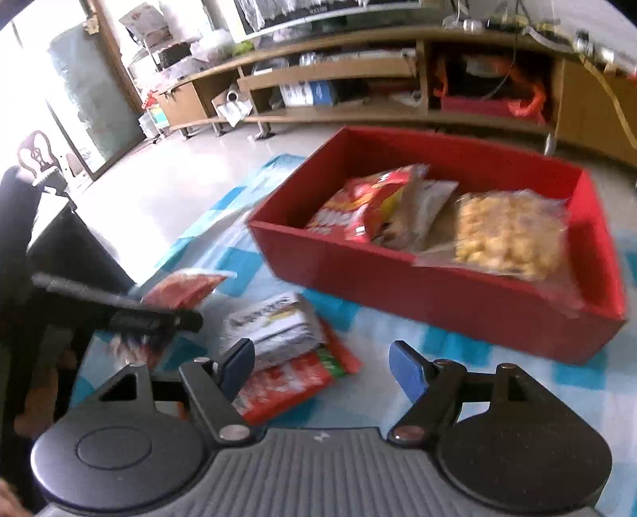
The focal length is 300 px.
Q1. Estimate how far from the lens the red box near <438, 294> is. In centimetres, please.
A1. Approx. 17.7 cm.

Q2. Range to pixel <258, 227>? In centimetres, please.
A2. Approx. 22.1 cm.

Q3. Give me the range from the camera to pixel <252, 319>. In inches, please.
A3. Approx. 8.9 in.

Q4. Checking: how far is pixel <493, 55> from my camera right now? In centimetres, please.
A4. Approx. 54.9 cm.

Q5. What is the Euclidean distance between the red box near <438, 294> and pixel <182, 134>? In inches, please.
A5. Approx. 74.4 in.

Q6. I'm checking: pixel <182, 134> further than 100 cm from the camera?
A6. Yep.

